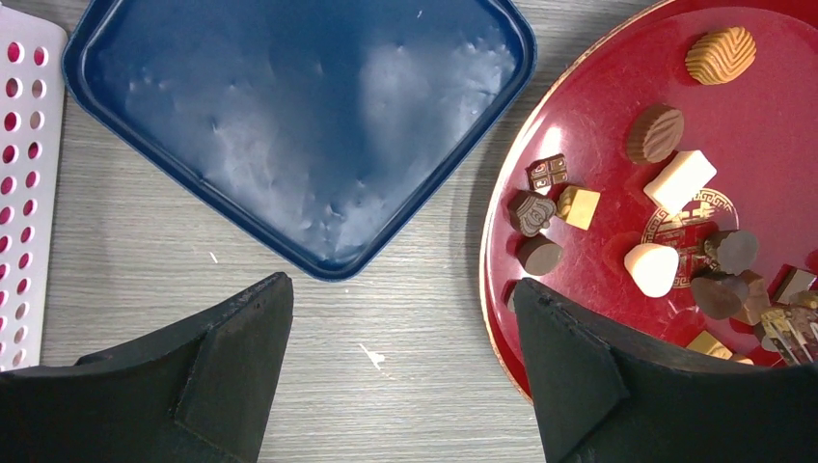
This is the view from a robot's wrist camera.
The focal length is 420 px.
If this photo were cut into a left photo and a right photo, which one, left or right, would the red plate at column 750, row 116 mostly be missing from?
left
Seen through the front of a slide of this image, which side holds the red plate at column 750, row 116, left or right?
right
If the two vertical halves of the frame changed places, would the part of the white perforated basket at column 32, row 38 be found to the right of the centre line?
yes
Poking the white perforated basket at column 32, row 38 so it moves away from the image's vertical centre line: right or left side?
right
